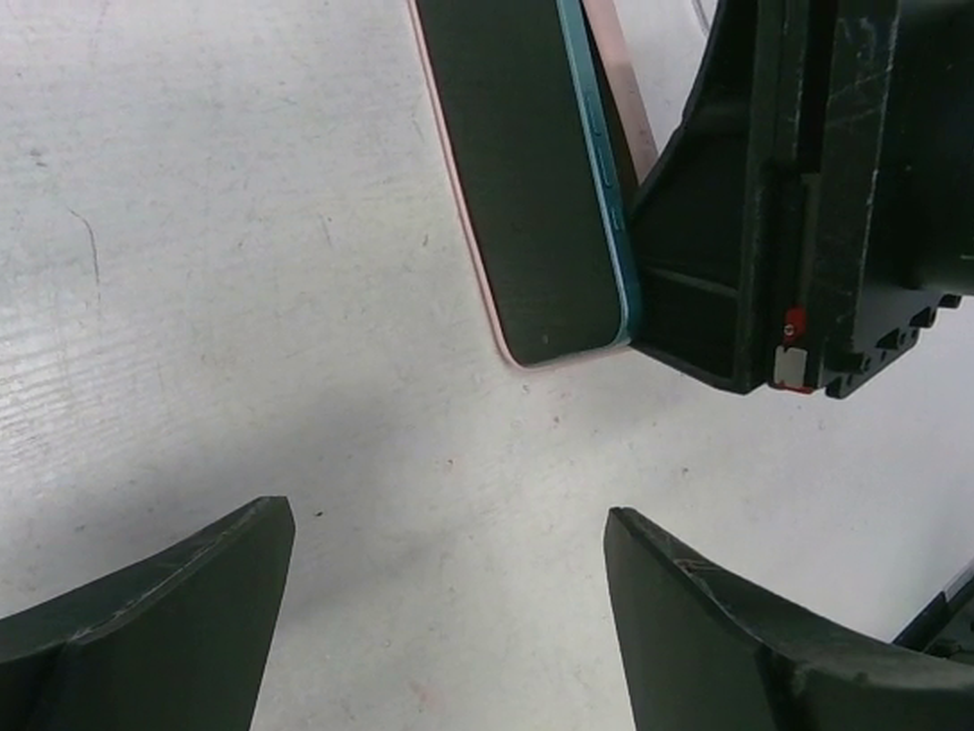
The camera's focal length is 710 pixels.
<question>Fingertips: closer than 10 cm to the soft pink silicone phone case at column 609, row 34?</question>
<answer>No</answer>
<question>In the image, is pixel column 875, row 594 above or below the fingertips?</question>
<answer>Below</answer>
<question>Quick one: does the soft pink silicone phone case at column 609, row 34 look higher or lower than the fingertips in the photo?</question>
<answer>Higher</answer>
